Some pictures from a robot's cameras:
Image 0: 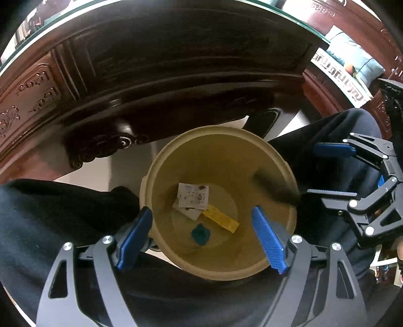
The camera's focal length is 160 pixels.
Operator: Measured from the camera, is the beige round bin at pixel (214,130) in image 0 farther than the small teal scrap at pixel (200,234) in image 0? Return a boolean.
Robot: false
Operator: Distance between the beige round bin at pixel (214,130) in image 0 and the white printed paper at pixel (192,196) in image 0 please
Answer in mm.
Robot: approx. 217 mm
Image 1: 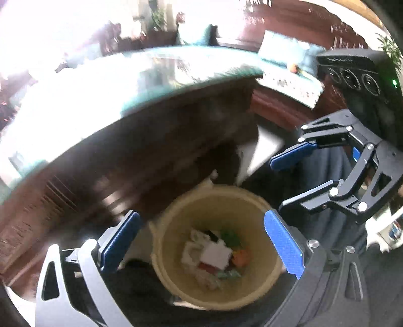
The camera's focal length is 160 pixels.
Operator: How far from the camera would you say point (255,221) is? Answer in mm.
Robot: approx. 389 mm
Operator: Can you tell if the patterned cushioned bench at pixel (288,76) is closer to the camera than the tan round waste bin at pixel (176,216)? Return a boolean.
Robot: false
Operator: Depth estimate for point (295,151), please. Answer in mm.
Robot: approx. 142 mm
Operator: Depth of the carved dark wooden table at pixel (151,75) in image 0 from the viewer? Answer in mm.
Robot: approx. 182 mm
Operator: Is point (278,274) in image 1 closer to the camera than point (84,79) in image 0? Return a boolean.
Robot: false
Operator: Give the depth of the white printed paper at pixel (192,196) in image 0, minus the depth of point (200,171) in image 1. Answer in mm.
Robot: 68 mm
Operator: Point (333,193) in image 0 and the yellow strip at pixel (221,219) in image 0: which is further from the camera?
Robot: the yellow strip at pixel (221,219) in image 0
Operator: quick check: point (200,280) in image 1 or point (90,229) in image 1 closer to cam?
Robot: point (90,229) in image 1
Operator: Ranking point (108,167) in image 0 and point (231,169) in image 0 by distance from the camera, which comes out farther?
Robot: point (108,167) in image 0
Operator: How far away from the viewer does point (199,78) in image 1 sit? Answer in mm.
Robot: approx. 225 mm
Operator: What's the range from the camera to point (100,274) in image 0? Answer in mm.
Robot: approx. 43 mm
